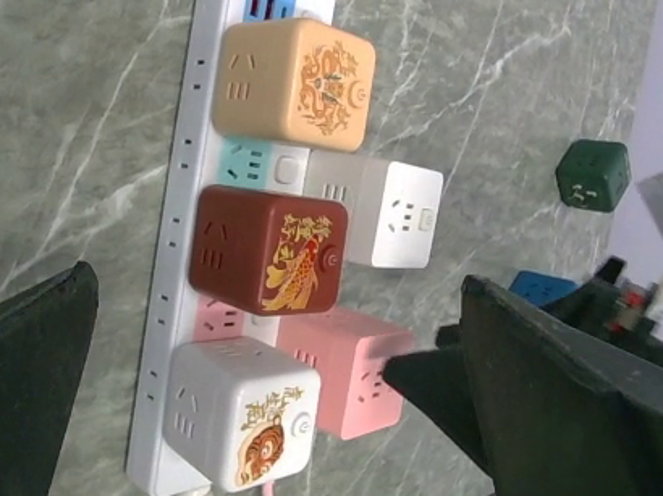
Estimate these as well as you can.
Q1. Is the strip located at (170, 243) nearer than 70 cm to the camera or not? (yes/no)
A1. yes

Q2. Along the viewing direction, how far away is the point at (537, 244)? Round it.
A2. ~70 cm

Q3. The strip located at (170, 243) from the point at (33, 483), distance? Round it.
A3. ~22 cm

